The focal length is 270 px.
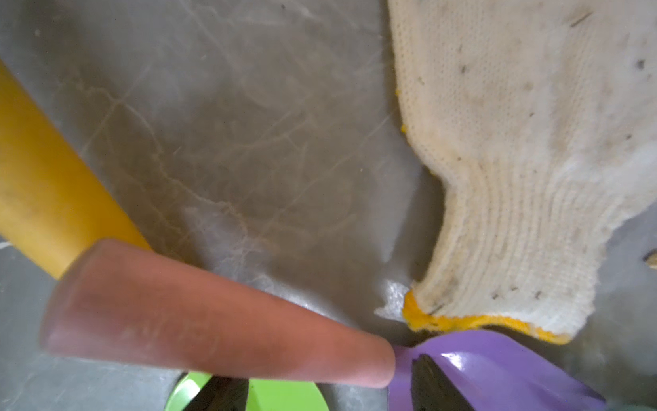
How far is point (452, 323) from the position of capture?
0.334 feet

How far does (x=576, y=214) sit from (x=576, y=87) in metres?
0.042

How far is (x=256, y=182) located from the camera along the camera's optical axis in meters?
0.099

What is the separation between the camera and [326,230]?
10.6 centimetres

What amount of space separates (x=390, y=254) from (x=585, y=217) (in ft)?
0.238

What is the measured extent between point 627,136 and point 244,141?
13.7 centimetres

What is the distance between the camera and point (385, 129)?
100 mm

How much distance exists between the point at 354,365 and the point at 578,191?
0.330 ft

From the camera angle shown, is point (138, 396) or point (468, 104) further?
point (138, 396)

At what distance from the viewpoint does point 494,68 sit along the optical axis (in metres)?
0.090

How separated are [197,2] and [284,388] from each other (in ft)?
0.456

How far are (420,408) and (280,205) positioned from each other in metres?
0.080

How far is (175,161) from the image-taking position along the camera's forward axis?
95mm

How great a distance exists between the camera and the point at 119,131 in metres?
0.091

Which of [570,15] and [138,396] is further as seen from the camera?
[138,396]

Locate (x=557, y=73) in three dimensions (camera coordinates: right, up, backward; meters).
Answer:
(0.076, 0.041, -0.092)

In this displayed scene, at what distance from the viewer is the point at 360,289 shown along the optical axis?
0.369ft

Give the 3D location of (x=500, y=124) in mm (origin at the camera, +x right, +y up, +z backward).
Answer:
(58, 26, -93)

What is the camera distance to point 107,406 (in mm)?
113

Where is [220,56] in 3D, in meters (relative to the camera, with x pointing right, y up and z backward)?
(-0.036, 0.046, -0.090)
